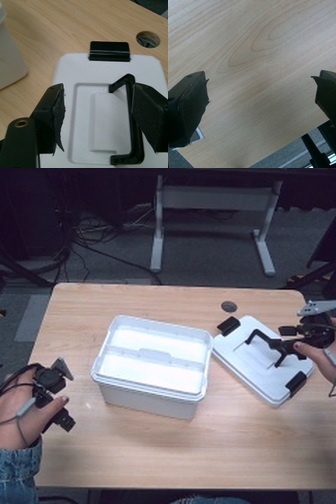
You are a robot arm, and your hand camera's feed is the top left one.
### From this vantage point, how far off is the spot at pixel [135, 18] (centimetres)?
34.6 cm.

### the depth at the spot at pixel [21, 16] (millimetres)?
358 mm.

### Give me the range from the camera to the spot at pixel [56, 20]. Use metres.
0.347 m.

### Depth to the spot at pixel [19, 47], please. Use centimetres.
30.7 cm.

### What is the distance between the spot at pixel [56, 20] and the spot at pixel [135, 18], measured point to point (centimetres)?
18.1 cm.

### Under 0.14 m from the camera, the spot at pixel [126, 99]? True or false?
False.

